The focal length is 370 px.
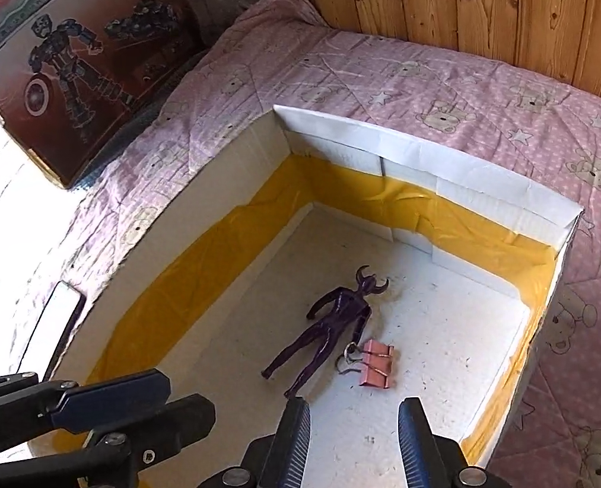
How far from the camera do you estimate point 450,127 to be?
1.234 ft

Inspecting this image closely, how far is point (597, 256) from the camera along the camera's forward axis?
242 mm

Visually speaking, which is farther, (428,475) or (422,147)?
(422,147)

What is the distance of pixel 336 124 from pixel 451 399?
206 mm

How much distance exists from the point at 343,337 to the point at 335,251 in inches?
3.20

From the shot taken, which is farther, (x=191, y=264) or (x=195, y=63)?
(x=195, y=63)

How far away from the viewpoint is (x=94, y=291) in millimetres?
403

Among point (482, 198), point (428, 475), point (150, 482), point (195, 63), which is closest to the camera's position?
point (428, 475)

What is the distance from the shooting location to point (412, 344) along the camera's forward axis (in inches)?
9.94

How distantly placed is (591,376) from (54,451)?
402 mm

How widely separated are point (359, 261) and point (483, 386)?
0.475 feet

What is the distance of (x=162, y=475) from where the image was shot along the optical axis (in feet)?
0.818

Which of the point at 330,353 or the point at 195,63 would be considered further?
the point at 195,63

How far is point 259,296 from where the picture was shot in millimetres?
318

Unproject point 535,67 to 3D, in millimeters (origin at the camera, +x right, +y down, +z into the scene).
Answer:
(321, -279, 408)

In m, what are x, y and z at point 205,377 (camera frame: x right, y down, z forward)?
(-0.084, 0.110, 0.290)

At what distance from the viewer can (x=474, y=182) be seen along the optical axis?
189 mm

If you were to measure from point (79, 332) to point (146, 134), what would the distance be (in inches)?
18.40

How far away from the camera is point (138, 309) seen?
9.31 inches

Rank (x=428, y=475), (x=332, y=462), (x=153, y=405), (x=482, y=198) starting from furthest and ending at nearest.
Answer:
1. (x=332, y=462)
2. (x=482, y=198)
3. (x=153, y=405)
4. (x=428, y=475)

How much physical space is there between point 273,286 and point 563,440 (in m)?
0.266

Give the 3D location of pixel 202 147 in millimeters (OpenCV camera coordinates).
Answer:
(-138, -138, 490)

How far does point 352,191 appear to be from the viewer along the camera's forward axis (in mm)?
284
